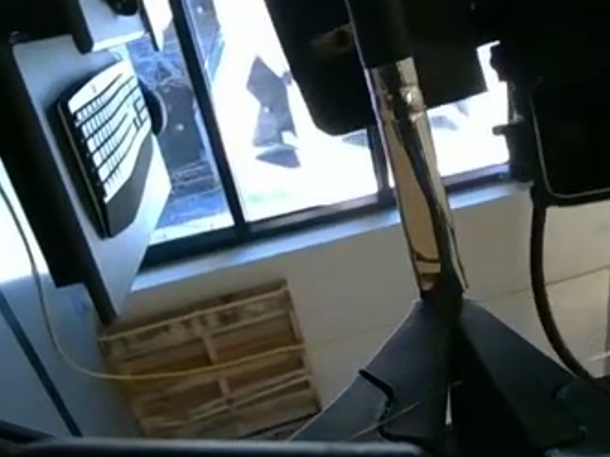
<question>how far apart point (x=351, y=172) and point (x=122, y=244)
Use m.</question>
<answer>Just about 2.530 m.</answer>
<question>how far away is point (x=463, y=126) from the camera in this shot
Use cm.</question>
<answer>Roughly 326.1 cm from the viewpoint.</answer>
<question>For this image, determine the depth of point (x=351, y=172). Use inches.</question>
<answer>It's about 131.1 in away.</answer>
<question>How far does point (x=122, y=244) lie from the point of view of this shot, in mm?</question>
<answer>877 mm.</answer>
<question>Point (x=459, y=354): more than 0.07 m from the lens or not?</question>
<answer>yep</answer>
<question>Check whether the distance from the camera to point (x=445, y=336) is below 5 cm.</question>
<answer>nope</answer>
